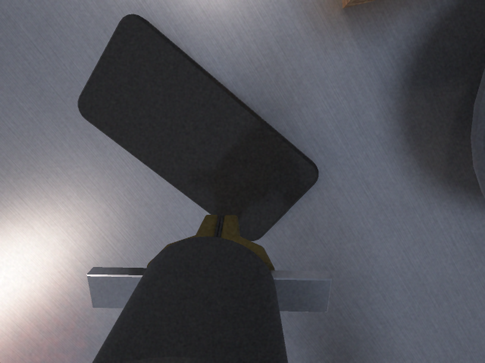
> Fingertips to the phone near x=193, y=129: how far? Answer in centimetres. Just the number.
6
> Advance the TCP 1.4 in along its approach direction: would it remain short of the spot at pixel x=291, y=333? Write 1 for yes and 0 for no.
0
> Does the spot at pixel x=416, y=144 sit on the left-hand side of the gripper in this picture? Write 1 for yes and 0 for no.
0
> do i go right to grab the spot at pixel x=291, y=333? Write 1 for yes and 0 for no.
1
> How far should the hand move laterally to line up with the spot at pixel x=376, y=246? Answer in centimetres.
11 to the right
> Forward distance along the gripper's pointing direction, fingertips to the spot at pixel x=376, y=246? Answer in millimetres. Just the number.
16
